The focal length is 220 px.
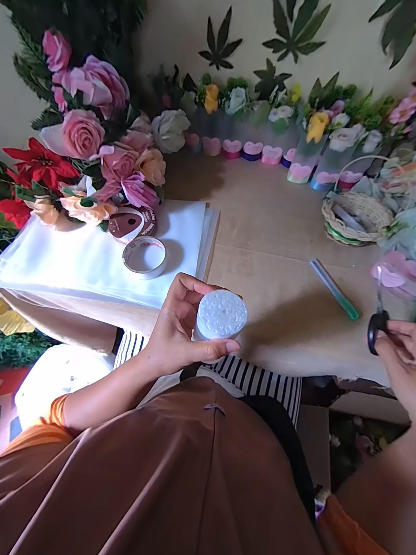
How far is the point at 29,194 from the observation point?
0.424 meters

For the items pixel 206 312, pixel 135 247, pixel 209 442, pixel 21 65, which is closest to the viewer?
pixel 206 312

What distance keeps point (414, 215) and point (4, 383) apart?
4.331 ft

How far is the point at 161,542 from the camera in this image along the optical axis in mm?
165

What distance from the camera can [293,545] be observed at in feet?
0.622

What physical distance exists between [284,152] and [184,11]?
1.088 feet

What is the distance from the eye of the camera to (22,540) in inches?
5.61

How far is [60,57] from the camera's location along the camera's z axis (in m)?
0.443

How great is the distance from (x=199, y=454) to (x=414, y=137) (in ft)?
2.305

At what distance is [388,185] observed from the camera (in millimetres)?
467

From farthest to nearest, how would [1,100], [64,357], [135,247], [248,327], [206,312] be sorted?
[1,100] > [64,357] > [135,247] > [248,327] > [206,312]

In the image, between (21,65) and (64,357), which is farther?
(64,357)

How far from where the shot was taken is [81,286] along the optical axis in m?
0.420

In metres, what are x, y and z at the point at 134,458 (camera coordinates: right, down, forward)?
(-0.071, 0.175, 0.216)

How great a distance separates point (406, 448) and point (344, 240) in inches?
13.32

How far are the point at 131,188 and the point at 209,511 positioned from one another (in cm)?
45.4

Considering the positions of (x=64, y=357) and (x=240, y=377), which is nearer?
(x=240, y=377)

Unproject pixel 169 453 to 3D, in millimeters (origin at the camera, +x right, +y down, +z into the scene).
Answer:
(-38, 174, 222)

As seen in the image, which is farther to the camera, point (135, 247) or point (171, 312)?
point (135, 247)

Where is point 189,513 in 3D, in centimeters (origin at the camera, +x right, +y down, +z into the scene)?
(-1.5, 19.9, 19.0)

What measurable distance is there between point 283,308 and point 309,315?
0.046 m

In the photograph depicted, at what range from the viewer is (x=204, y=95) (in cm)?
48.3

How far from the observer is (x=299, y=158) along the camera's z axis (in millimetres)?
517
